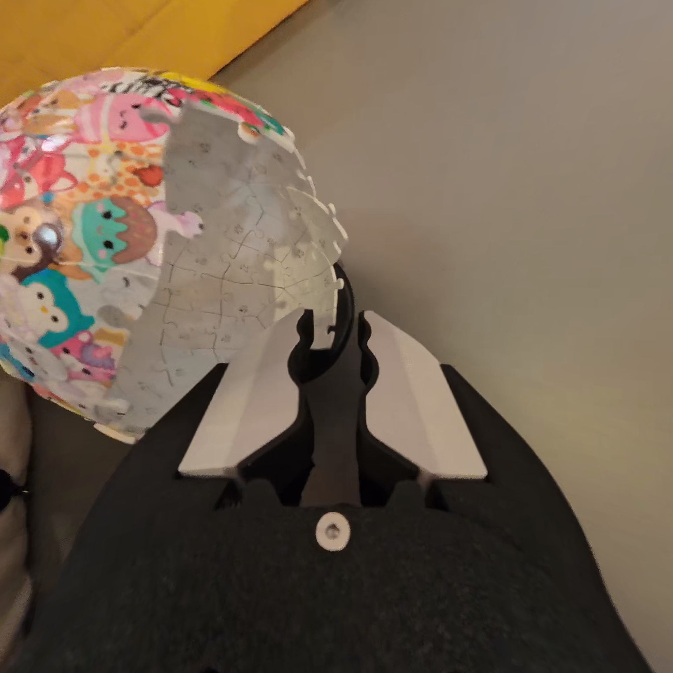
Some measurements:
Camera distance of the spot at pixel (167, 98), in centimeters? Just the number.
6.4
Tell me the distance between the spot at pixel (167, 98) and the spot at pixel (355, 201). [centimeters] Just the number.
13.1
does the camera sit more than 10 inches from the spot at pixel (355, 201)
no
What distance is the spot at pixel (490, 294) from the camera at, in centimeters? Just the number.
14.7
